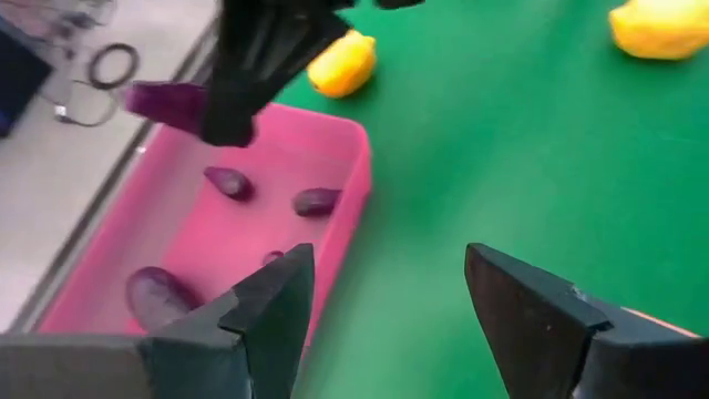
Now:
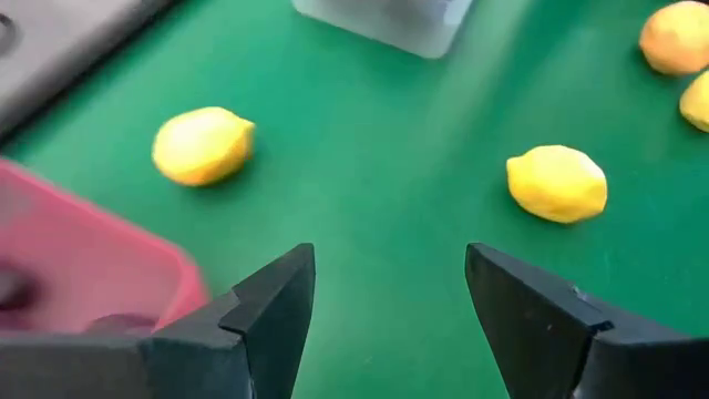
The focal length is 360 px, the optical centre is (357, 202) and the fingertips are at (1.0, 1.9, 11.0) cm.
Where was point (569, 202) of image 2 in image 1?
[681, 32]
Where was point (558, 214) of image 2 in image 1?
[669, 49]
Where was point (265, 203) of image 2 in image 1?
[395, 101]
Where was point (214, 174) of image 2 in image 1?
[354, 83]
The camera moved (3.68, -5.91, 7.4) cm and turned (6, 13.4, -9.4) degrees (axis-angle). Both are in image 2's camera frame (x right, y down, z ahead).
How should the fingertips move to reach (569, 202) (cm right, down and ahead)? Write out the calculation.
Same point in image 1: (681, 32)
Lens distortion: small
With the camera's turn undone = (681, 32) rotated by (-6, -13.4, 9.4) degrees = (561, 136)
Parallax in y = 136 − 202 = -66 px
Pixels from centre = 136 − 202 = -66 px
Depth = (focal length × move down − pixels from centre × move ahead) / parallax = (360 × (-5.91) − (-66) × 7.4) / (-66) = (-2127.6 − (-488.4)) / (-66) = -1639.2 / (-66) = 24.8 cm
Right of the camera ≈ 14.8 cm
Down from the camera ≈ 0.0 cm
From the fingertips = (right, down, depth) − fingertips = (14.8, 0.0, 24.8) − (1.0, 1.9, 11.0) = (13.8, -1.9, 13.8) cm
Between the fingers? no
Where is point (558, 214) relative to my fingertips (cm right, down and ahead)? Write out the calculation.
Same point in image 1: (669, 49)
Lens distortion: small
With the camera's turn undone = (669, 49) rotated by (-6, -13.4, 9.4) degrees = (552, 148)
Parallax in y = 148 − 214 = -66 px
Pixels from centre = 148 − 202 = -54 px
Depth = (focal length × move down − pixels from centre × move ahead) / parallax = (360 × (-5.91) − (-54) × 7.4) / (-66) = (-2127.6 − (-399.6)) / (-66) = -1728 / (-66) = 26.2 cm
Right of the camera ≈ 14.8 cm
Down from the camera ≈ 0.8 cm
From the fingertips = (right, down, depth) − fingertips = (14.8, 0.8, 26.2) − (1.0, 1.9, 11.0) = (13.8, -1.1, 15.2) cm
Between the fingers? no
